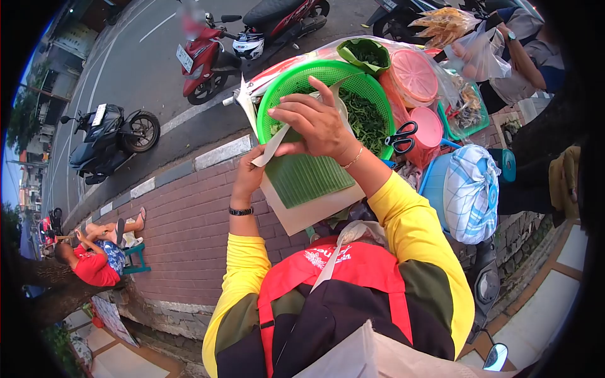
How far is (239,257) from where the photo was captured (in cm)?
40.8

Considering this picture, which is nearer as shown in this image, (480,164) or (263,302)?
(263,302)

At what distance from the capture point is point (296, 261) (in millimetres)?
302

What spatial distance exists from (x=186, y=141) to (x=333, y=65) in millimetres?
1857

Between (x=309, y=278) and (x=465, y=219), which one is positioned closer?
(x=309, y=278)

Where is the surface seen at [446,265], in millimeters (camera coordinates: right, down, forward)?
(193, 102, 182)

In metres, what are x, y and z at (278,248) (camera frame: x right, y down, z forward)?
(-0.167, 0.500, 1.512)

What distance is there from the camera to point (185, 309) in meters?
1.540

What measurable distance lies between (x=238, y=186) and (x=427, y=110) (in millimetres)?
572

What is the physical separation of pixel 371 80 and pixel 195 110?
6.025 ft

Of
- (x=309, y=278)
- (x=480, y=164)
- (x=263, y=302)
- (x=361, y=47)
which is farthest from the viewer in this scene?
(x=361, y=47)

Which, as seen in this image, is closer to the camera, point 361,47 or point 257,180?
point 257,180

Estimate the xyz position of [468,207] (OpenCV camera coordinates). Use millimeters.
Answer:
(412, 49, 332)

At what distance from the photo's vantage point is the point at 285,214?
0.481 metres

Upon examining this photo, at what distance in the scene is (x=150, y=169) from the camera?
1.906 meters

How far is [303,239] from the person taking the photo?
1.402 metres

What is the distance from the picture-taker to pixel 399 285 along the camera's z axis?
0.650 ft

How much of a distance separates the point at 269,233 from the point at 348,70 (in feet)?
4.161

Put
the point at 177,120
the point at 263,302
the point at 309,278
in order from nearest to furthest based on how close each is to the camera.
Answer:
the point at 263,302 → the point at 309,278 → the point at 177,120

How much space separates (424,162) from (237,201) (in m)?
0.528

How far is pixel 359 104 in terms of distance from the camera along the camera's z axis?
0.536m

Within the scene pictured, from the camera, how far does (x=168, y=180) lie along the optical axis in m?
1.636

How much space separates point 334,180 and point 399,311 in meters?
0.344
